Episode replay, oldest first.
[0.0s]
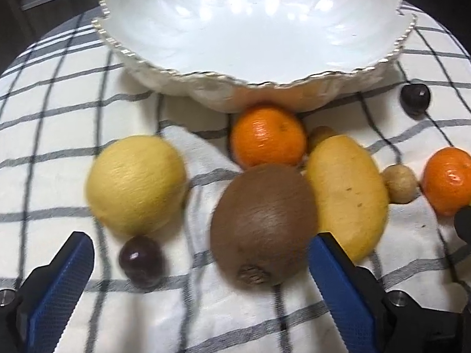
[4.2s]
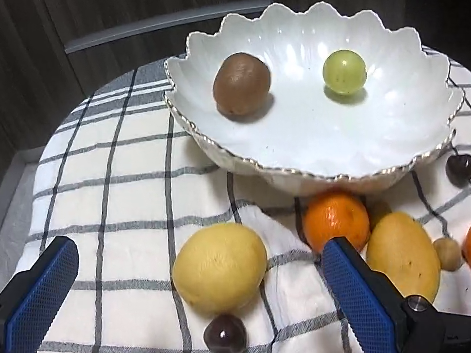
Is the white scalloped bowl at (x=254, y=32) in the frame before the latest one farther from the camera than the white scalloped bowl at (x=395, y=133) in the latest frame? Yes.
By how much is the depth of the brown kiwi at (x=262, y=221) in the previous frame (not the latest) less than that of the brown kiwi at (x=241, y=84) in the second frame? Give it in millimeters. 157 millimetres.
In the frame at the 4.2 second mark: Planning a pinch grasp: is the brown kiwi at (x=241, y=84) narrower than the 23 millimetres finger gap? No.
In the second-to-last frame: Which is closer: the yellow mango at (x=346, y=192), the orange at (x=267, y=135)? The yellow mango.
